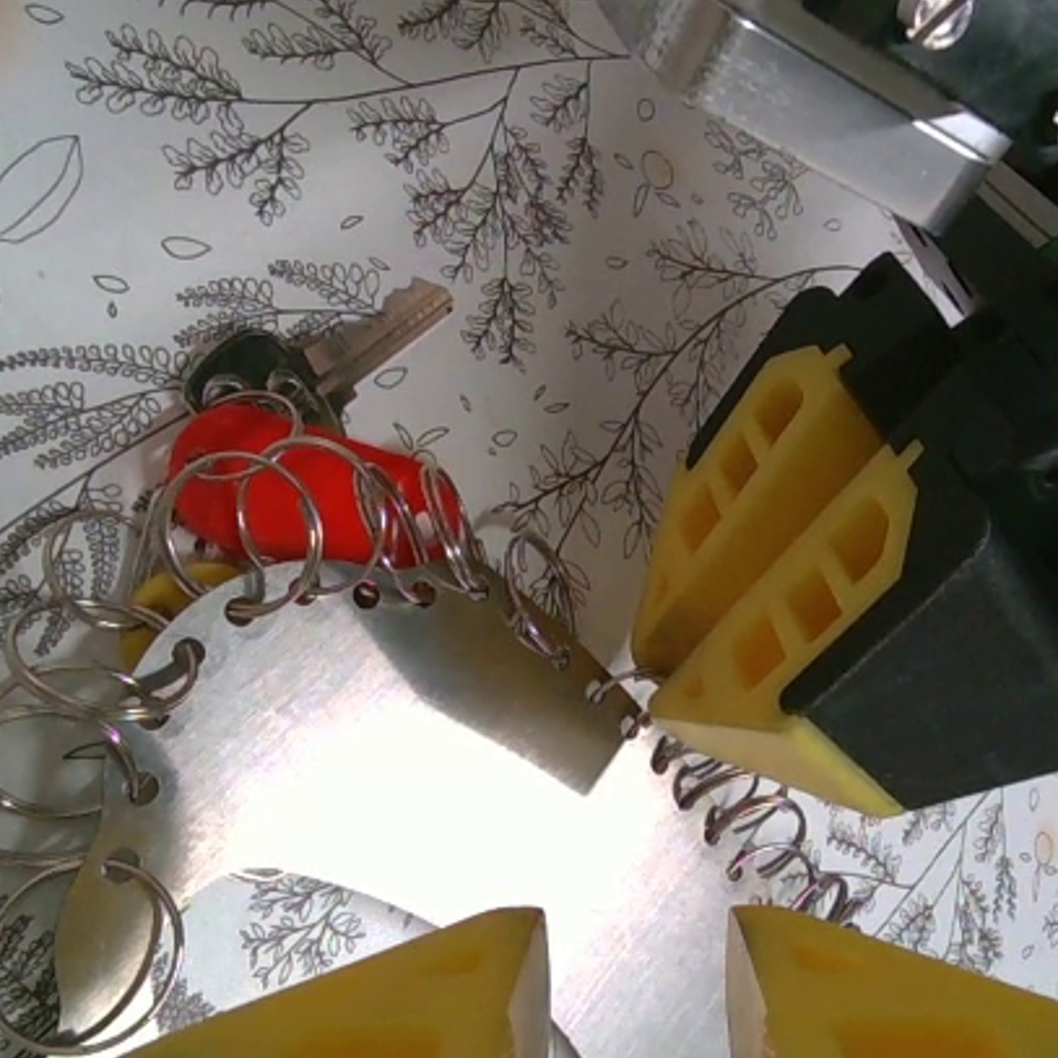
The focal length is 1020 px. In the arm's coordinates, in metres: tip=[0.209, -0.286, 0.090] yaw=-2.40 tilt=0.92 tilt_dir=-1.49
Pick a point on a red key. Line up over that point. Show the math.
Red key: at (250, 430)
Where the gripper would land: (323, 904)
Gap right in the image ~ -0.019 m
Gap up in the image ~ 0.069 m
Image right, in the arm's axes = (cos(yaw), sin(yaw)) = (cos(-2.40), sin(-2.40)) = (-0.737, -0.675)
Image up, in the arm's axes = (-sin(yaw), cos(yaw)) = (0.675, -0.737)
Move = gap right * image right + gap up * image up = -0.019 * (-0.737, -0.675) + 0.069 * (0.675, -0.737) = (0.061, -0.038) m
New position = tip + move = (0.209, -0.286) + (0.061, -0.038) = (0.270, -0.324) m
Length of the move = sqrt(0.061**2 + (-0.038)**2) = 0.072 m
Lined up to begin with (within 0.02 m)? 0.072 >= 0.02, so no
